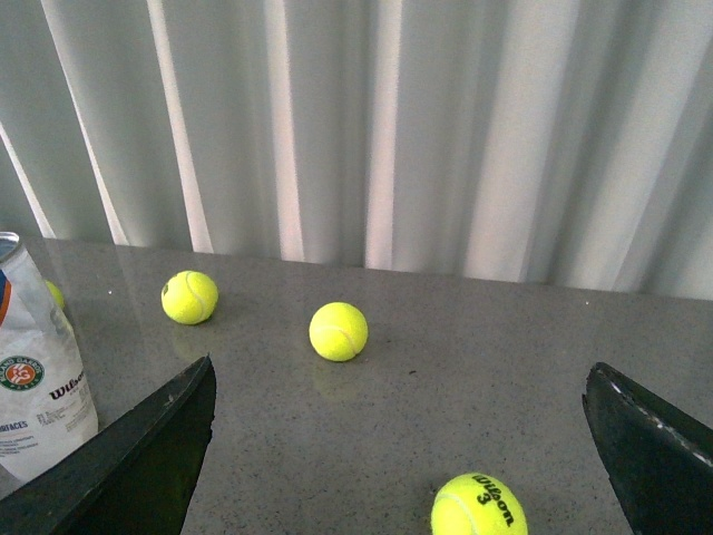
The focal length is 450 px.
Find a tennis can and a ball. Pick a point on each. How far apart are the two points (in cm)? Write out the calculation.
Tennis can: pixel (32, 379), depth ≈ 31.0 cm
Ball: pixel (479, 508), depth ≈ 29.5 cm
Gap across the image ≈ 32.1 cm
Depth gap = 31.0 − 29.5 = 1.5 cm
Straight-line distance = √(gap across the image² + depth gap²) = √(32.1² + 1.5²) = 32.1 cm
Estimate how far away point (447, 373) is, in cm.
50.6
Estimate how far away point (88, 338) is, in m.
0.546
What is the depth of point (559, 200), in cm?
64.5
